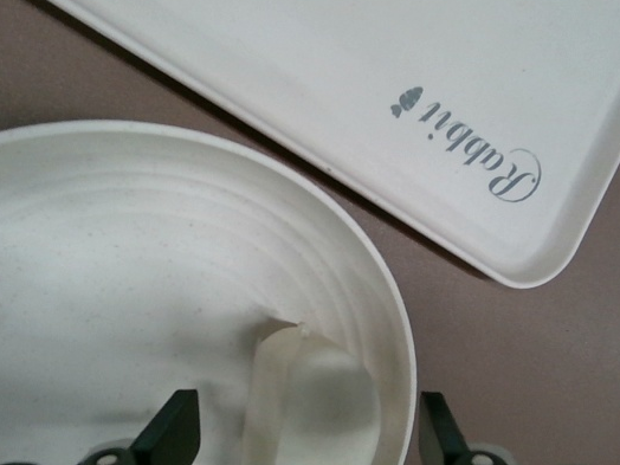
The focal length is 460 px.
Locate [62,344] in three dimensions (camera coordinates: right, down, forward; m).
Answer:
(-0.080, 0.036, 0.150)

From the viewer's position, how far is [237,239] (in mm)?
162

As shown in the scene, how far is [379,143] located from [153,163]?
86 millimetres

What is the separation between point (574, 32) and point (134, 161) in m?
0.203

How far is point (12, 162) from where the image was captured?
0.125 meters

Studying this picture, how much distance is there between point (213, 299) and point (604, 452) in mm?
257

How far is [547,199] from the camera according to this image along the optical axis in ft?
0.714

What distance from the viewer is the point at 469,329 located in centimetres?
21.2

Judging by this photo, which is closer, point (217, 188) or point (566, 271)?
point (217, 188)

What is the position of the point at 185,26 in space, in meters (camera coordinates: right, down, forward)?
(-0.040, -0.066, 0.153)

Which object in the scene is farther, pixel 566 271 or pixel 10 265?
pixel 566 271

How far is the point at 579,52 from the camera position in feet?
0.700

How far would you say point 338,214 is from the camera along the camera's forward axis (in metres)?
0.156

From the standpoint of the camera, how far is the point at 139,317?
0.515ft

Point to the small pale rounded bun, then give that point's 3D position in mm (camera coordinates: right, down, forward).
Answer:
(309, 430), at (0, 64, 145)

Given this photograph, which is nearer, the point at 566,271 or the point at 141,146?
the point at 141,146

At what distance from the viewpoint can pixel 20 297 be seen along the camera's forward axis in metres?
0.144

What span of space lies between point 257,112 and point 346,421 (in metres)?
0.110
